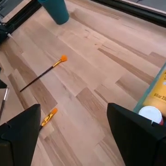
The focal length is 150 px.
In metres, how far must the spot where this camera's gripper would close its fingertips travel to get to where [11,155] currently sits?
0.06

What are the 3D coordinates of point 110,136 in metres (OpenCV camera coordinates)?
(0.054, 0.106, 0.308)

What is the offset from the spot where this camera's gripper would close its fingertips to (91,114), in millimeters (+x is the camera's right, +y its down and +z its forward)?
(24, 53, 231)

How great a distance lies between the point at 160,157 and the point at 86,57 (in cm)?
37.7

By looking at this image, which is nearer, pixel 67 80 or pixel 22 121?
pixel 22 121

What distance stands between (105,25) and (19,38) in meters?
0.36

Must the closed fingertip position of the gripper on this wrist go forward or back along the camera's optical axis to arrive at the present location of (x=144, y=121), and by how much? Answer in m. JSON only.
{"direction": "back", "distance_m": 0.031}

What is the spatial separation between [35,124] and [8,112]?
390 millimetres

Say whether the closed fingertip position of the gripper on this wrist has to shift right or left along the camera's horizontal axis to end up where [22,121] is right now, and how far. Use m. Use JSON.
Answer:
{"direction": "left", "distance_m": 0.025}

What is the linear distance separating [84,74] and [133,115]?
31.8cm

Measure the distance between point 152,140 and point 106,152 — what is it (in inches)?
10.07

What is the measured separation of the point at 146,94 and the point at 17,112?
0.34m

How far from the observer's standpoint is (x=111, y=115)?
10.2 cm

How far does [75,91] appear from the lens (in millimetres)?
383

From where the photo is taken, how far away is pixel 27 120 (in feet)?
0.24

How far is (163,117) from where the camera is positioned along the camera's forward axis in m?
0.24

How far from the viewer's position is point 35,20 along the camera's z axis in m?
0.61

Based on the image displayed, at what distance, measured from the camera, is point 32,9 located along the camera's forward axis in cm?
64.3

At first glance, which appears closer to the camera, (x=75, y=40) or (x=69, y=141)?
(x=69, y=141)

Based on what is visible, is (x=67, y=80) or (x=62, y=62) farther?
(x=62, y=62)

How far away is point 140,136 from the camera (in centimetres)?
7.4

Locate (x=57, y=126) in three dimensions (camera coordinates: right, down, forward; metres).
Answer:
(-0.060, 0.103, 0.352)

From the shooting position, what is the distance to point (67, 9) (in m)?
0.57

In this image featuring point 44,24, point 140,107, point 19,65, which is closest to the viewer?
point 140,107

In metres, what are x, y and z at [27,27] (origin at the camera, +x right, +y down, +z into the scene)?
(-0.236, -0.237, 0.608)

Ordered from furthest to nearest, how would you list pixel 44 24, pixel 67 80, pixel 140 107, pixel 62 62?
pixel 44 24
pixel 62 62
pixel 67 80
pixel 140 107

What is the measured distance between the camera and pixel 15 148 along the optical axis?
5.9cm
